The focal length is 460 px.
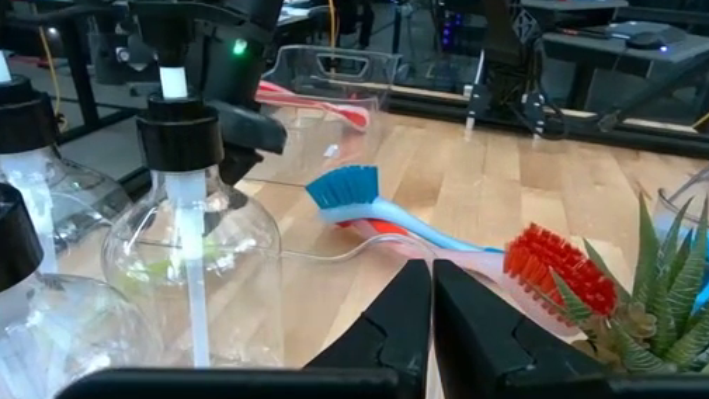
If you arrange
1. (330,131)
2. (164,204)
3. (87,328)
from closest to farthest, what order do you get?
(87,328) → (164,204) → (330,131)

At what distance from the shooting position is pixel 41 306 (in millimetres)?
134

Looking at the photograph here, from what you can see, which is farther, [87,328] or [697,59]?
[697,59]

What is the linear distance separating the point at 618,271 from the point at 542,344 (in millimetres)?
401

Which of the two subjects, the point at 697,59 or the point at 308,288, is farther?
the point at 697,59

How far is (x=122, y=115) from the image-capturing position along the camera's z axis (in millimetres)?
3294

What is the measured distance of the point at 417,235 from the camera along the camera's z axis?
1.296ft

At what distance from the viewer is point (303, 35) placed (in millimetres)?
2351

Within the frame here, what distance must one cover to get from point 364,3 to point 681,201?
3.08m

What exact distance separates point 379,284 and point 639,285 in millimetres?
195

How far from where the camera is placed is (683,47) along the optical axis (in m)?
1.24

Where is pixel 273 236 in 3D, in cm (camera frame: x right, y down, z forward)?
(-3.7, 1.7, 20.9)

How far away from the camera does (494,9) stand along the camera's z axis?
598mm

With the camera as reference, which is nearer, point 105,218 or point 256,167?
point 105,218

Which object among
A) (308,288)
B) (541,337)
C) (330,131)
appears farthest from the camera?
(330,131)

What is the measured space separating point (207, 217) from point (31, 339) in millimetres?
75

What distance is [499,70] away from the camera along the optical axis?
27.10 inches

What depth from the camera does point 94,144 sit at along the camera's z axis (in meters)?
2.81

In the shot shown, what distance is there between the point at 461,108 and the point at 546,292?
1.827ft

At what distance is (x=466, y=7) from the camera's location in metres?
1.49

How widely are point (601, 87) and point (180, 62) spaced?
4.604 ft

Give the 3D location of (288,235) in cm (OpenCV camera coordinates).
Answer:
(-6.1, 3.3, 43.0)

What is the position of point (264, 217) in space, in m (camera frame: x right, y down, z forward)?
(-0.041, 0.008, 0.213)
